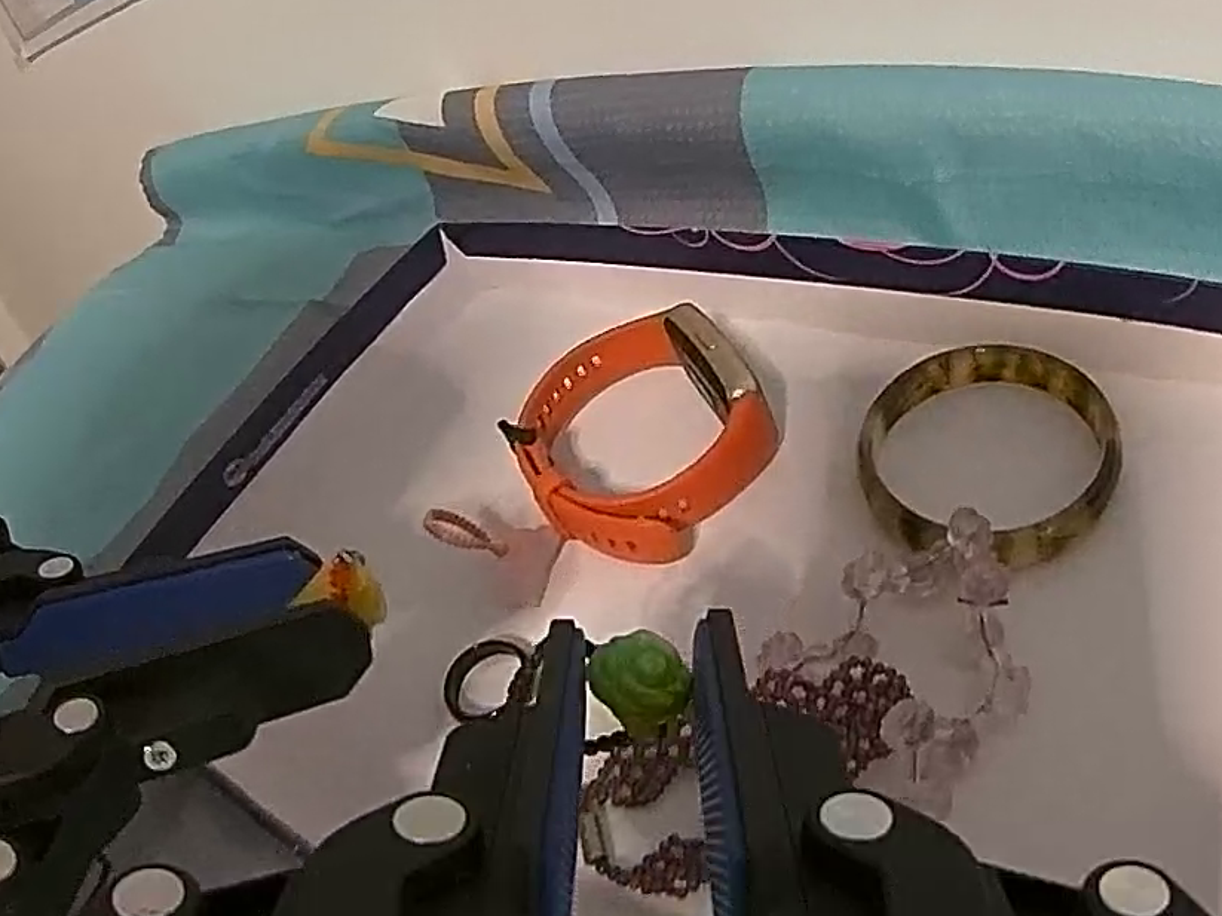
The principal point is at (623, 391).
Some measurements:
Q1. How many cm is the green bead from the camera along each axis? The axes are x right, y down, z forward; give signed x, y, z.
A1. (0.1, 3.6, 12.5)

Q2. Can you work out the 3D position of the orange watch relative to the camera? Please use x right, y down, z forward and give the numbers in cm.
A2. (0.3, 2.2, 19.9)

